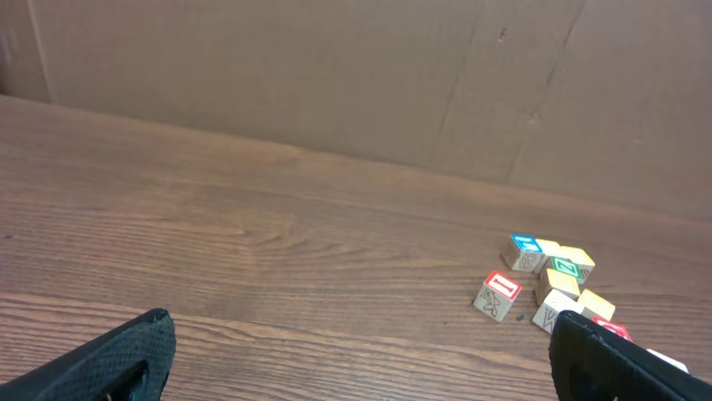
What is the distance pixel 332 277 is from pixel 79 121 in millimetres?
474

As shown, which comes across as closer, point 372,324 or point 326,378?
point 326,378

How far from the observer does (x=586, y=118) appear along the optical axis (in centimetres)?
59.8

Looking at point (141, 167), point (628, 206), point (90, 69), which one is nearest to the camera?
point (141, 167)

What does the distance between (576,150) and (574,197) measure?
89mm

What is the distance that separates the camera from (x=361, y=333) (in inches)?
11.88

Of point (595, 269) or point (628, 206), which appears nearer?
point (595, 269)

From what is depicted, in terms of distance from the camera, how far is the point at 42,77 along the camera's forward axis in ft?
1.85

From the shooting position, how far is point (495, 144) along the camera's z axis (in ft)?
2.03

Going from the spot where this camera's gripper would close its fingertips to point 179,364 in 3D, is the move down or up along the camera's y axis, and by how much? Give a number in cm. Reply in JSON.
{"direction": "down", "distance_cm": 7.9}

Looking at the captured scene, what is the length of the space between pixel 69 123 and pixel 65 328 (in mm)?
405

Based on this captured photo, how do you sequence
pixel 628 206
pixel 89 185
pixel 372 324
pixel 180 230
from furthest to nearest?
pixel 628 206 → pixel 89 185 → pixel 180 230 → pixel 372 324

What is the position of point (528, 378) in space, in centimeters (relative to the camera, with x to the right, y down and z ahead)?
(14.2, 14.6, 29.6)

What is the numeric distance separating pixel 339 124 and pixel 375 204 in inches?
7.03

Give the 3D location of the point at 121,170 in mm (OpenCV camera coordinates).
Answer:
(-290, -38, 442)

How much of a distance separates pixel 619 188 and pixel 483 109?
0.32 meters

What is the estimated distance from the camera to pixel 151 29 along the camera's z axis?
20.91 inches

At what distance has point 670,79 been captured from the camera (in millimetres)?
568

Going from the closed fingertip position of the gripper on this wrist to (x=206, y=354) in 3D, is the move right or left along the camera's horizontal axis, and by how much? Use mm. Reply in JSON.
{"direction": "left", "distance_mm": 108}

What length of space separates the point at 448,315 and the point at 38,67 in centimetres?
69.9

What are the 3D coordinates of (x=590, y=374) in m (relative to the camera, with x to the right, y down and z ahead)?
(0.049, 0.036, 0.075)

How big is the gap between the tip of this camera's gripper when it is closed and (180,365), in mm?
210

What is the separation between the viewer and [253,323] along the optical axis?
28.9 centimetres

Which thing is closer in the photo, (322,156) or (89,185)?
(89,185)

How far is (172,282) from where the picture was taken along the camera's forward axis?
310 millimetres

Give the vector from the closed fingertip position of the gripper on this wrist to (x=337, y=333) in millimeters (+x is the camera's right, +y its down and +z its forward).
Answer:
(-15, 75, 202)

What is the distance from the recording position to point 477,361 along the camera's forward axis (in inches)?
11.83
